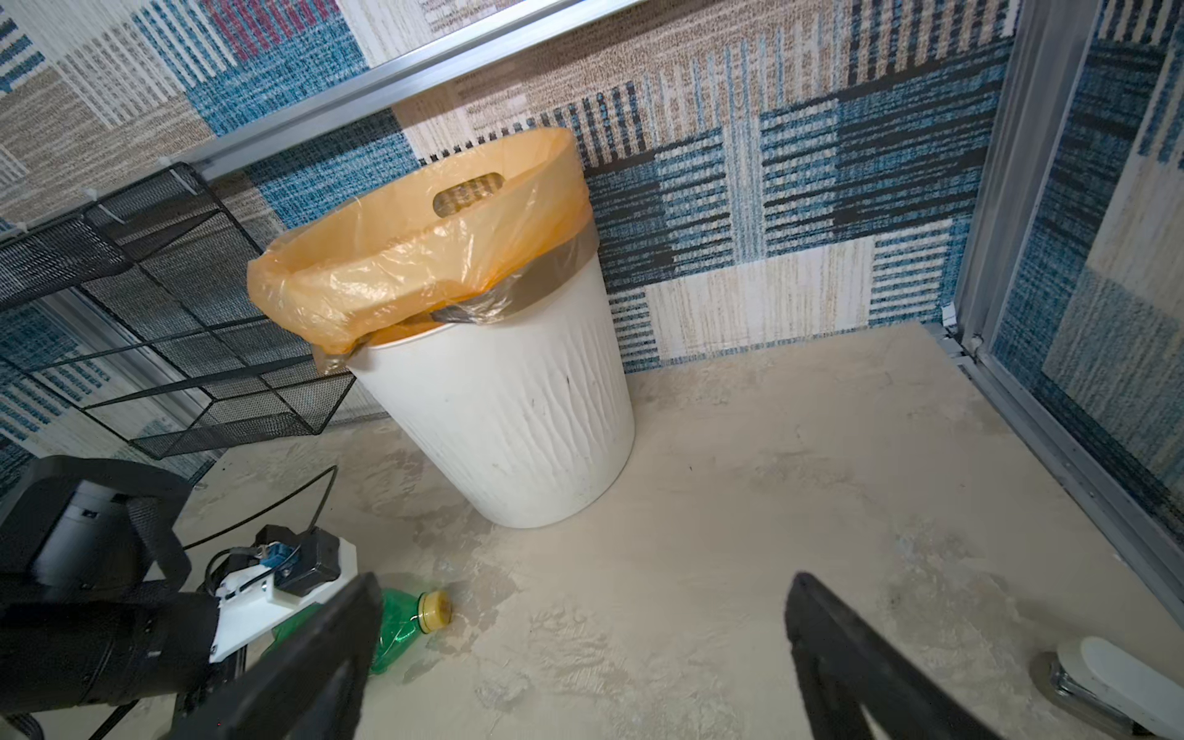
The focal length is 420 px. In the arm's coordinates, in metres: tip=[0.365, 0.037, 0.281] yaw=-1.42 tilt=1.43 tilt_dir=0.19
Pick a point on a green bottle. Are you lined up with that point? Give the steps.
Green bottle: pixel (413, 615)
Where the gripper would land if lowered straight down: below the picture
Gap right in the picture ≈ -0.234 m
Gap up in the picture ≈ 0.141 m
Picture right, in the arm's axes = (cos(yaw), sin(yaw)) = (cos(-1.42), sin(-1.42)) = (0.150, -0.989)
Picture up, in the arm's axes = (-sin(yaw), cos(yaw)) = (0.989, 0.150)
Move = gap right × picture right + gap up × picture up = -0.234 × (0.150, -0.989) + 0.141 × (0.989, 0.150) = (0.104, 0.253) m
New position = tip + move = (0.365, 0.037) + (0.104, 0.253) = (0.469, 0.290) m
Length of the move = √(0.104² + 0.253²) = 0.274 m
Lined up (within 0.02 m)? 0.274 ≥ 0.02, so no
